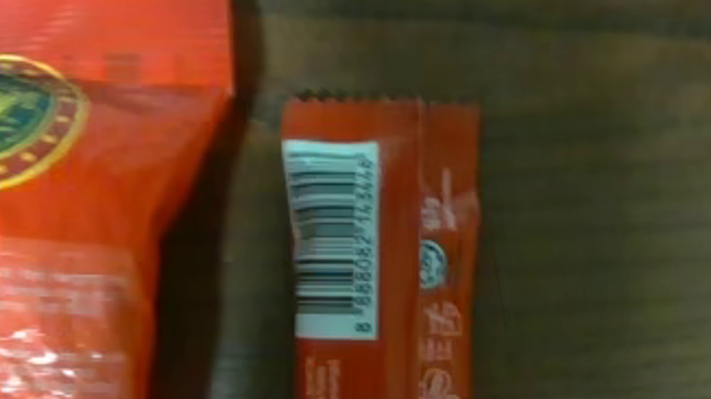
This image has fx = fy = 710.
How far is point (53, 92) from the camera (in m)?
0.101
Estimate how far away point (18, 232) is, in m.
0.093
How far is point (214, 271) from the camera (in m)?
0.125
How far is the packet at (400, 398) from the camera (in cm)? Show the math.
True span ≈ 2.7 cm
Endpoints: (297, 398), (467, 398)
Span in the image = 467 − 297 = 170 px
Distance from the camera = focal length × true span ÷ span in the image = 710 × 2.7 ÷ 170 = 11.3 cm
